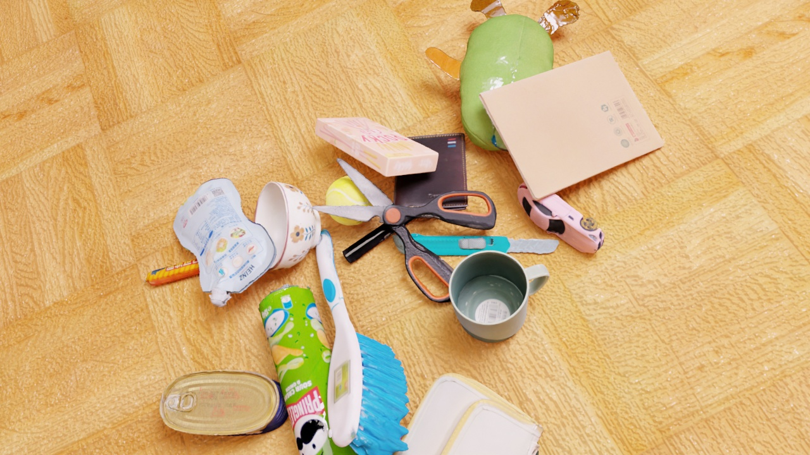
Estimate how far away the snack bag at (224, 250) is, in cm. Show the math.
Opposite edges: (189, 196), (251, 284)
Actual size across the view ≈ 14.0 cm
Apparent size = sqrt((251 - 189)^2 + (284 - 196)^2) = 108 px
Focal length ≈ 580 px
Distance = focal length * actual size / apparent size = 580 * 14.0 / 108 = 75.2 cm
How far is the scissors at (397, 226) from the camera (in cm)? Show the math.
Opposite edges: (339, 158), (486, 229)
Actual size across the view ≈ 20.2 cm
Apparent size = sqrt((486 - 339)^2 + (229 - 158)^2) = 163 px
Distance = focal length * actual size / apparent size = 580 * 20.2 / 163 = 71.9 cm
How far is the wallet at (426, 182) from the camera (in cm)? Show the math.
Opposite edges: (457, 133), (457, 209)
Actual size across the view ≈ 10.1 cm
Apparent size = 209 - 133 = 76 px
Distance = focal length * actual size / apparent size = 580 * 10.1 / 76 = 77.1 cm
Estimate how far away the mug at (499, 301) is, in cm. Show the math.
Opposite edges: (450, 278), (549, 277)
Actual size across the view ≈ 11.1 cm
Apparent size = sqrt((549 - 450)^2 + (278 - 277)^2) = 99 px
Distance = focal length * actual size / apparent size = 580 * 11.1 / 99 = 65.0 cm
